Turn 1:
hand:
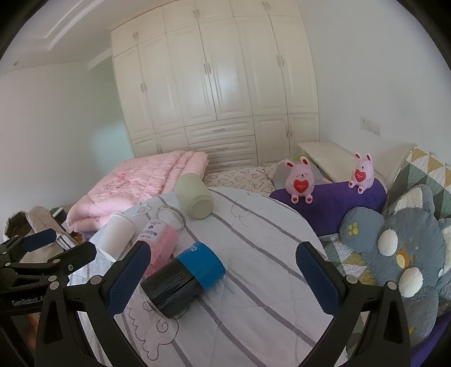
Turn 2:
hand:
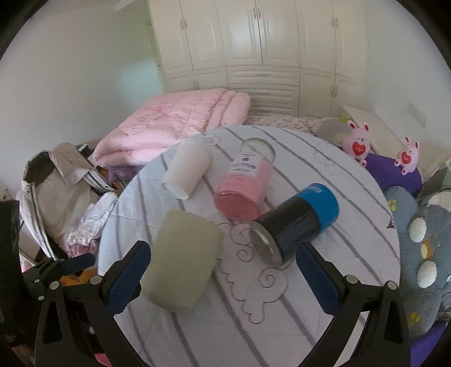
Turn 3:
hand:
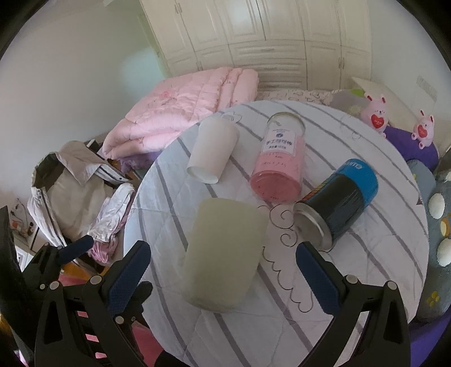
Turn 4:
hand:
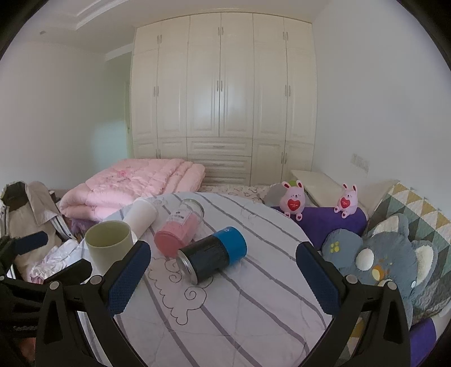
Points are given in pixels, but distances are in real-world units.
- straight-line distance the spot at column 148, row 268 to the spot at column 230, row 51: 7.2 ft.
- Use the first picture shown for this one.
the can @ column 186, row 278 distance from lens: 0.6 ft.
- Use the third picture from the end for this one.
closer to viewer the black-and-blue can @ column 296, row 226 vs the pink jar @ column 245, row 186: The black-and-blue can.
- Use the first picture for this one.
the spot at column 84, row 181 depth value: 6.9 ft.
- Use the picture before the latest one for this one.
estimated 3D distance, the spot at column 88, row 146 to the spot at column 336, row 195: 7.1 ft.
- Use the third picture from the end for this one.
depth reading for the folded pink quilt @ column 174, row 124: 3.0 ft.
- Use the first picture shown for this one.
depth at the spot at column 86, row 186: 7.0 ft.
